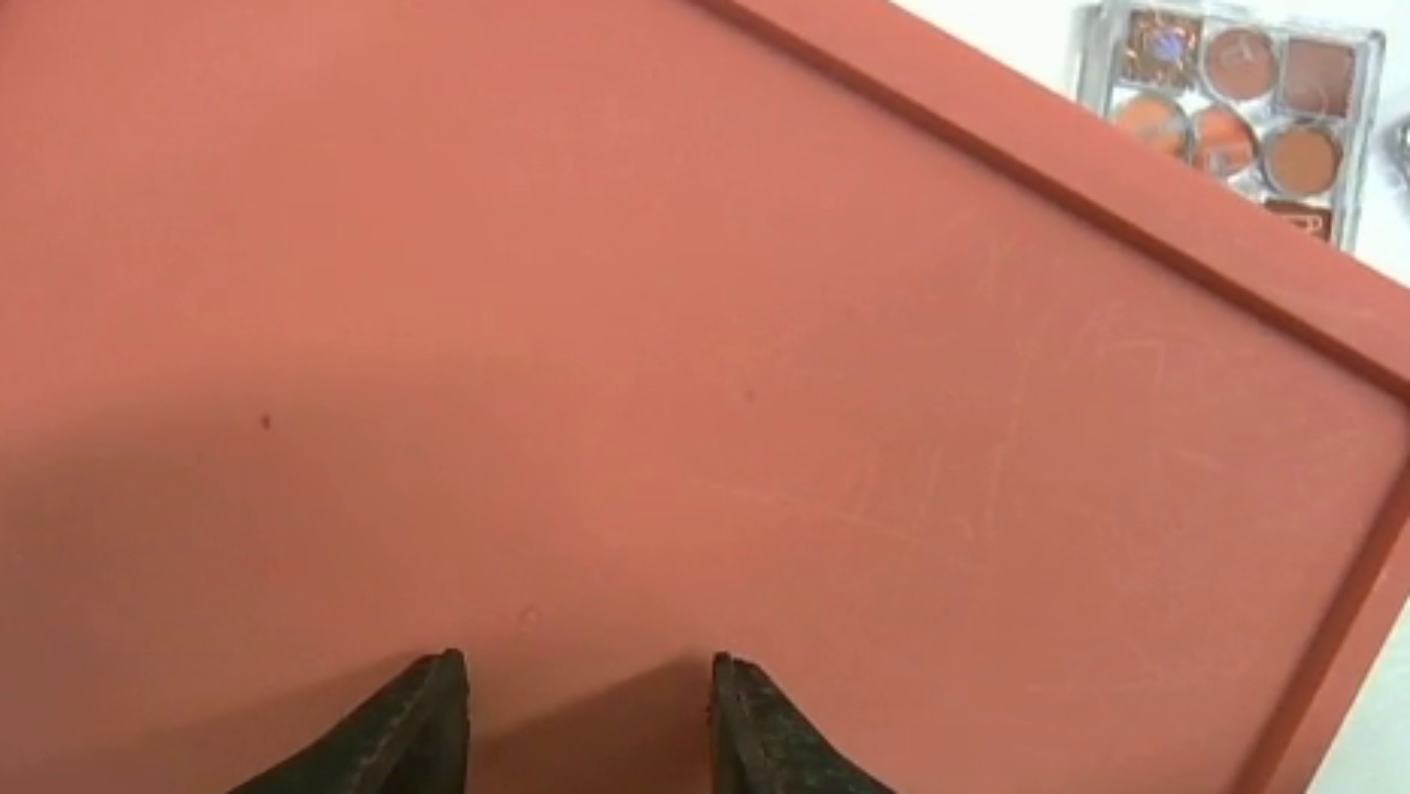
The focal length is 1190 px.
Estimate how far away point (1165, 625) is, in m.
0.155
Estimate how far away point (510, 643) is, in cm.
15.2
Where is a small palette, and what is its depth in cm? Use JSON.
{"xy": [1256, 98], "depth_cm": 29.9}
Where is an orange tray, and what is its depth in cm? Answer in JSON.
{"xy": [395, 240], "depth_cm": 15.0}
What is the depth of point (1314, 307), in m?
0.153
